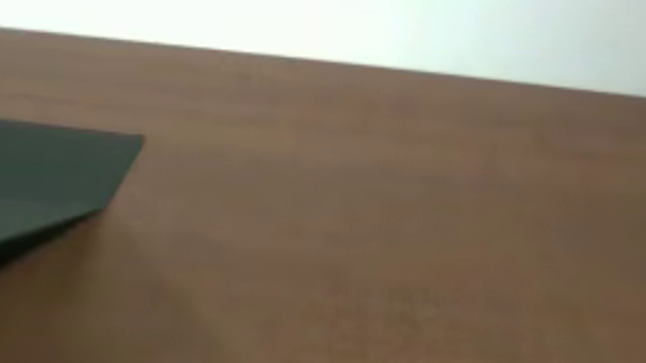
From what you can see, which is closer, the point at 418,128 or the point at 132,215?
the point at 132,215

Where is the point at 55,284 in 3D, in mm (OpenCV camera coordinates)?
(-126, 49, 372)

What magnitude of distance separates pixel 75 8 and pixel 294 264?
1.071ft

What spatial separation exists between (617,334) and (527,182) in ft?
0.445

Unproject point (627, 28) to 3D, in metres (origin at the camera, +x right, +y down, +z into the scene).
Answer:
(0.214, -0.107, 0.588)

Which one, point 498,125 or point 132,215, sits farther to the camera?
point 498,125

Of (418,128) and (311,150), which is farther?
(418,128)

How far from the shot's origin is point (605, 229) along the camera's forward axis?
455 mm

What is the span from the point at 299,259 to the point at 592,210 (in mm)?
181

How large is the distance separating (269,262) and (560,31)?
0.312 metres

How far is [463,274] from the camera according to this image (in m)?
0.407

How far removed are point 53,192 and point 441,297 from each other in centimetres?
21.5

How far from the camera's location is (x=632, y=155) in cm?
53.2

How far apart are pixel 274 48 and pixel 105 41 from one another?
0.425ft

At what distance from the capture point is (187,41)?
2.045 ft

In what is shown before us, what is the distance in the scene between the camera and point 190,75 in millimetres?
582

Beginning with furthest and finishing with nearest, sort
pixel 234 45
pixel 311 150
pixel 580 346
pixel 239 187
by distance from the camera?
pixel 234 45
pixel 311 150
pixel 239 187
pixel 580 346

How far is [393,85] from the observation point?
59.4cm

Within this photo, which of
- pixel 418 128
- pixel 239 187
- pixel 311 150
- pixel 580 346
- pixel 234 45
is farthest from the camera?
pixel 234 45

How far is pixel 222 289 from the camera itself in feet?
1.246

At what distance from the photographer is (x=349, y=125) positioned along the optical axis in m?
0.537

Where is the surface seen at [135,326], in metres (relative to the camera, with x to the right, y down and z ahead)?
(-0.084, 0.065, 0.352)

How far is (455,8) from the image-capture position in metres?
0.593
